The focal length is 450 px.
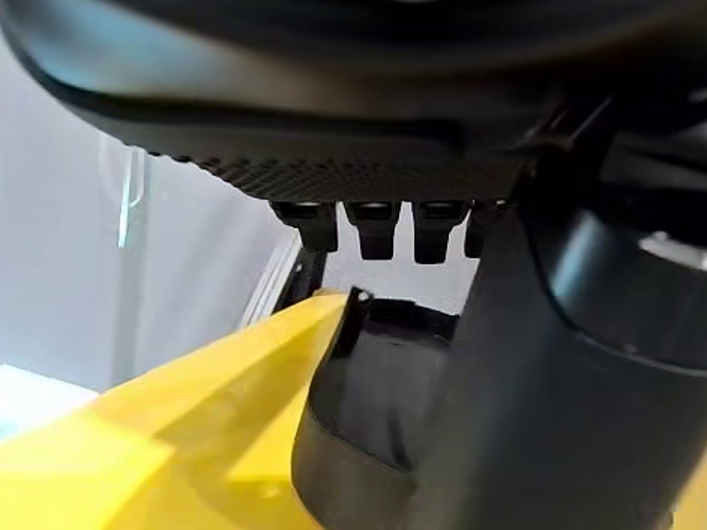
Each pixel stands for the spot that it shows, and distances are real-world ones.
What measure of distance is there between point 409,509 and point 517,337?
0.162 feet

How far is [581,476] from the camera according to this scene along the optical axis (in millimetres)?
56

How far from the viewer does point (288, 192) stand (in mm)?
98

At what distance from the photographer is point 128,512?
0.458ft

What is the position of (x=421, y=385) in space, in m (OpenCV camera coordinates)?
(0.027, 0.049, 0.180)

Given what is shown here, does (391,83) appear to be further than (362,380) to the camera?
No

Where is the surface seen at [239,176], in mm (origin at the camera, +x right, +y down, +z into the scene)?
(-20, -16, 87)

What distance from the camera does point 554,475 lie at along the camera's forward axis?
5.7 centimetres

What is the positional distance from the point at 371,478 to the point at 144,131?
94 millimetres

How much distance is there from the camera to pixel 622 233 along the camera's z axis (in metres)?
0.05

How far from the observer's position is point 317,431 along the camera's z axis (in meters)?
0.14

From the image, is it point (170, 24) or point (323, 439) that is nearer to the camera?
point (170, 24)

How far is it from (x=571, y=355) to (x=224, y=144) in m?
0.06

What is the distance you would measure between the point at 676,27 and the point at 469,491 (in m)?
0.07

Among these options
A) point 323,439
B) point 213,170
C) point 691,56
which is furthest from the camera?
point 323,439

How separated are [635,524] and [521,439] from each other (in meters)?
0.02

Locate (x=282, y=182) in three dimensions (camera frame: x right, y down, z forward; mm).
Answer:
(-13, -15, 89)

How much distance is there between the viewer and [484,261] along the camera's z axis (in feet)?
0.23

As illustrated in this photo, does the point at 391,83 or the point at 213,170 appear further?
the point at 213,170

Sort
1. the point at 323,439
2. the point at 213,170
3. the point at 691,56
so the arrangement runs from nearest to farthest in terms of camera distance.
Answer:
the point at 691,56, the point at 213,170, the point at 323,439

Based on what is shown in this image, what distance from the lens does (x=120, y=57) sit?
5.6cm

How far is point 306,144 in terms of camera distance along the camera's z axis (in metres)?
0.07

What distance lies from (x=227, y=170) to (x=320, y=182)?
1.6 centimetres
